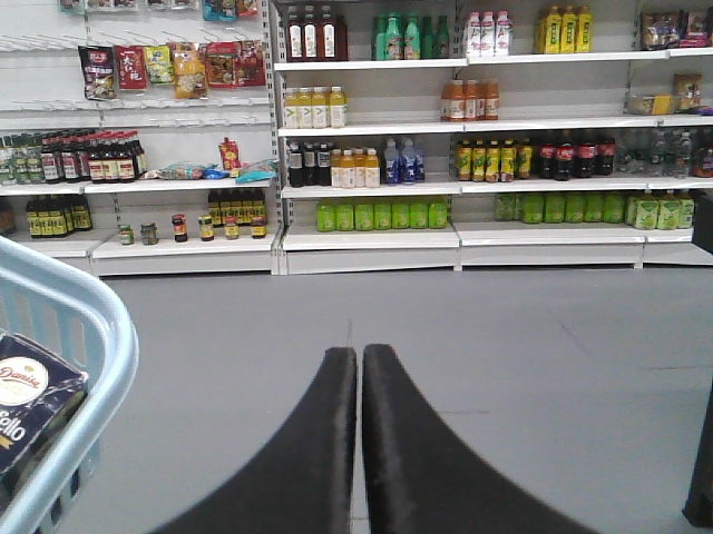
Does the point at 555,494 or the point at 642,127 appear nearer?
the point at 555,494

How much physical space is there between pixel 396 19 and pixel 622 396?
1805mm

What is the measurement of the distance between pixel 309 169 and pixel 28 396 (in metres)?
2.597

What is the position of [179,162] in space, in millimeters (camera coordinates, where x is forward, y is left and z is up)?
(2980, 933, 461)

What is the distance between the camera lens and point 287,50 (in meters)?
2.577

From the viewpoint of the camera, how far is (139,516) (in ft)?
4.381

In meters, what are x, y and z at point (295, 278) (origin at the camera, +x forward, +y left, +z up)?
(2.738, 0.288, -0.151)

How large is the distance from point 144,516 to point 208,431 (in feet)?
1.042

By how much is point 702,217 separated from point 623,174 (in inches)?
76.59

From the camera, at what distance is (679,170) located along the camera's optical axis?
2.755m

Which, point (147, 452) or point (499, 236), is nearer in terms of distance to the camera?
point (147, 452)

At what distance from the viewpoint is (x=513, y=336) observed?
2.136 metres

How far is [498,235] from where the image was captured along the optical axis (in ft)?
9.155

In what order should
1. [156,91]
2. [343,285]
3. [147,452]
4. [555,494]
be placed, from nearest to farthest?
[555,494] < [147,452] < [343,285] < [156,91]

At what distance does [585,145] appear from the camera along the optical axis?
2.727 meters

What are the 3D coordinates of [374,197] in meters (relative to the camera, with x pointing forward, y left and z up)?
(2.865, -0.110, 0.266)

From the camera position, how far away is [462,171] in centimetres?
277.2

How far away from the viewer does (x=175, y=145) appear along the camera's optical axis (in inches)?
115.90

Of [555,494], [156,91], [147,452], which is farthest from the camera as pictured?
[156,91]

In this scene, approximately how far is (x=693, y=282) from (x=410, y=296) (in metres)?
1.312

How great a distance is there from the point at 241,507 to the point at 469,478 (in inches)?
1.12

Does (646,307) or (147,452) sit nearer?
(147,452)

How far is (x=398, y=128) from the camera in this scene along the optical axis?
260.9 cm
